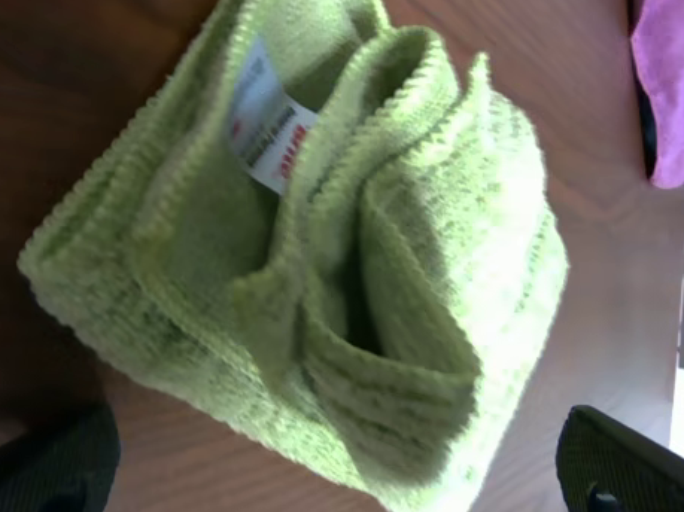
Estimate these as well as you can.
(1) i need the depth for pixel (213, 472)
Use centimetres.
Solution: 11.7cm.
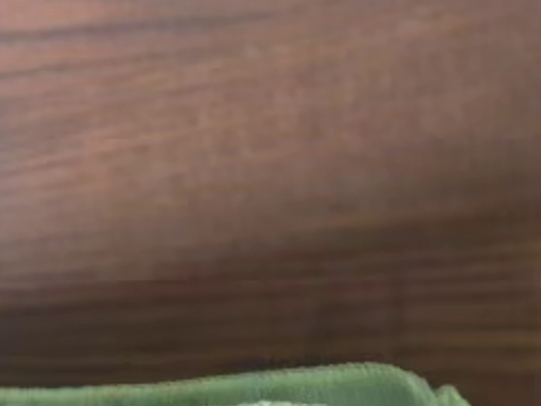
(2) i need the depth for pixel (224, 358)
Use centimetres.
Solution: 22.0cm.
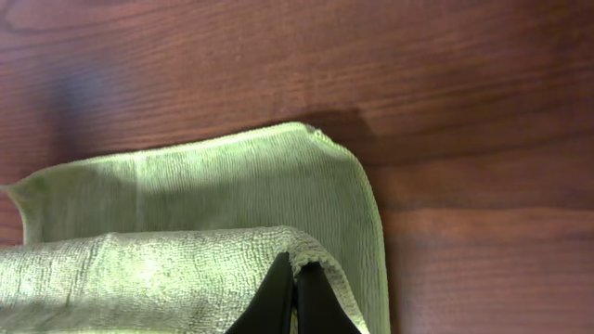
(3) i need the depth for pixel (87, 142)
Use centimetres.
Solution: 25.6cm.
